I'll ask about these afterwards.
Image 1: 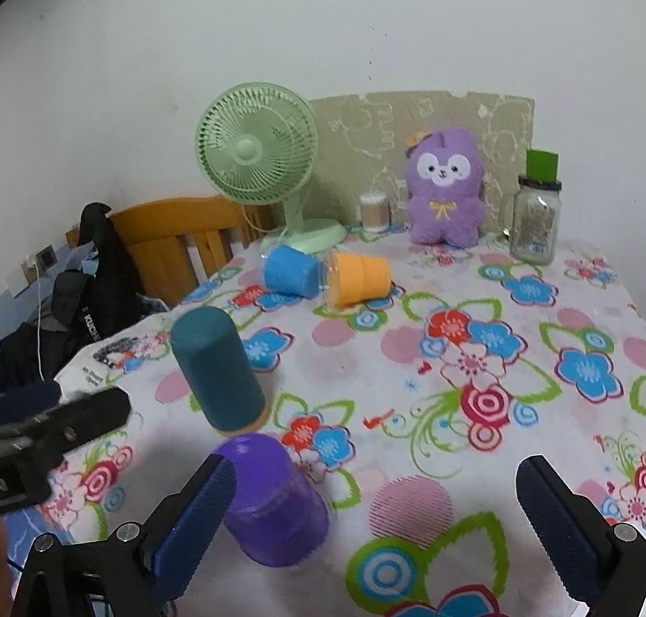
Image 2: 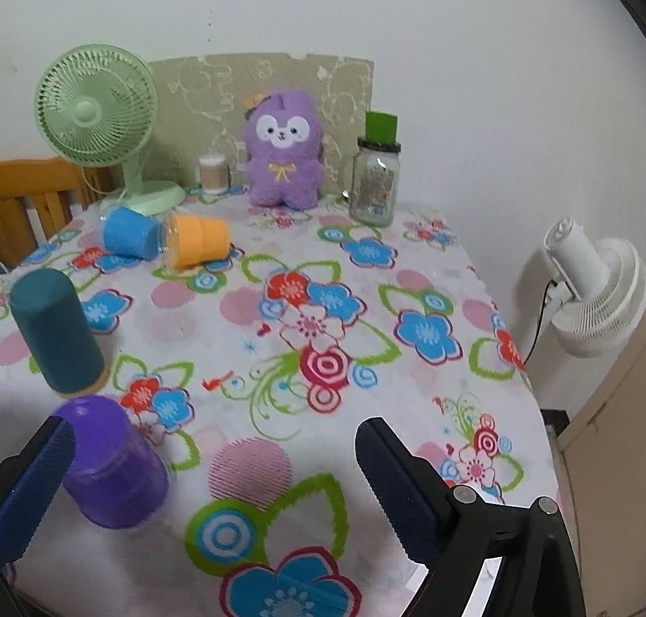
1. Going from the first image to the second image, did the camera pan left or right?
right
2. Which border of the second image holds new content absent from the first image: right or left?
right
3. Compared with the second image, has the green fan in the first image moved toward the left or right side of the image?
right
